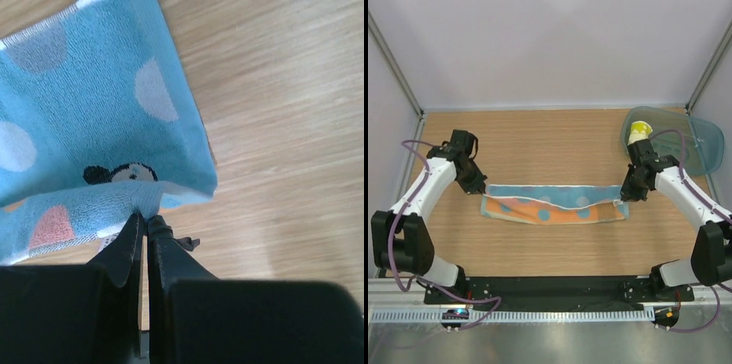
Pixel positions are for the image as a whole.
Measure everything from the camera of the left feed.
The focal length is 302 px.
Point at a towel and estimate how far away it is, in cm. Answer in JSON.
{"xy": [59, 123], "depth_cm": 22.3}
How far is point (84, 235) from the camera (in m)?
0.179
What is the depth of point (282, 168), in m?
0.213
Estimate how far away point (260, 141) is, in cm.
20.5
